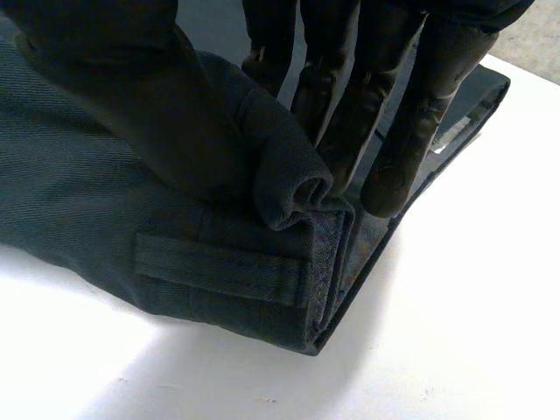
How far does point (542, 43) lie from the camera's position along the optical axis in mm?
546

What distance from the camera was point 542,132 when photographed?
1.146 feet

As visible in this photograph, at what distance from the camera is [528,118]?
1.225 ft

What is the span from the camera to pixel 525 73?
556mm

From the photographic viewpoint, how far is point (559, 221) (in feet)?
0.77

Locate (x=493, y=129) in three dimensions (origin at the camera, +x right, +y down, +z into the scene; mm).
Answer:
(204, -73, 322)

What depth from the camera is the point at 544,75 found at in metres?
0.56

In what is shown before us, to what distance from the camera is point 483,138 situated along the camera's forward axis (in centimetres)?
30.0

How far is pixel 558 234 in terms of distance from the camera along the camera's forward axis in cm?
22.7

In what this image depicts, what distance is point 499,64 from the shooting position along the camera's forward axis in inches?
21.97
